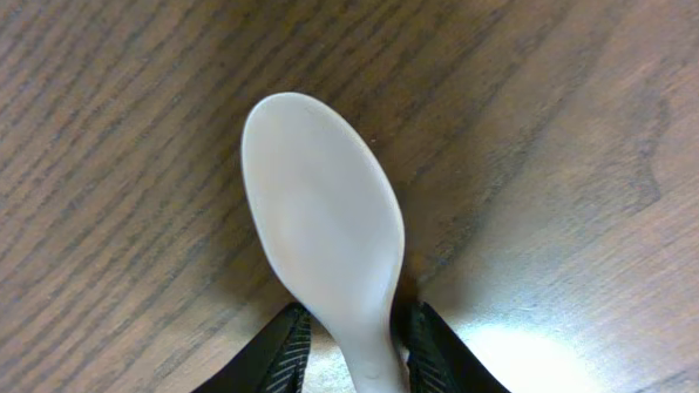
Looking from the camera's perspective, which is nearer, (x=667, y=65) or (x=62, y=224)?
(x=667, y=65)

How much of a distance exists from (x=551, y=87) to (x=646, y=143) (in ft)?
0.084

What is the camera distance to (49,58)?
3.71 inches

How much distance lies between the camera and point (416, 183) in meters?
0.091

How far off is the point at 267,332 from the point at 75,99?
7.6 cm

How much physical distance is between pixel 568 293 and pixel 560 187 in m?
0.027

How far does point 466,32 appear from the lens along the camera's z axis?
0.084 meters

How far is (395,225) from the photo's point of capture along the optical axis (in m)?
0.088

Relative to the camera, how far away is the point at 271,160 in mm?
88

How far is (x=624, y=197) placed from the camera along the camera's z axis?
3.44 inches

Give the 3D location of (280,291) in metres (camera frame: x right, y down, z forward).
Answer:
(-0.018, 0.025, 0.101)

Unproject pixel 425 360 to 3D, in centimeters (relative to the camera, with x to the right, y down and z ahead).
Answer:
(1.7, 3.6, 8.4)

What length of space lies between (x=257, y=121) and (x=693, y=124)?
99 millimetres

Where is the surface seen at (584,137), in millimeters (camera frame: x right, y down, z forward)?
(54, -13, 86)

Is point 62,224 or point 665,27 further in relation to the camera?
point 62,224

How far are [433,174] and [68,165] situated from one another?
0.094m

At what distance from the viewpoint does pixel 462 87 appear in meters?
0.086

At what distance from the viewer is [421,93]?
0.087 metres

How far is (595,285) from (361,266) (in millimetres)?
58

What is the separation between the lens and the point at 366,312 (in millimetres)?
90
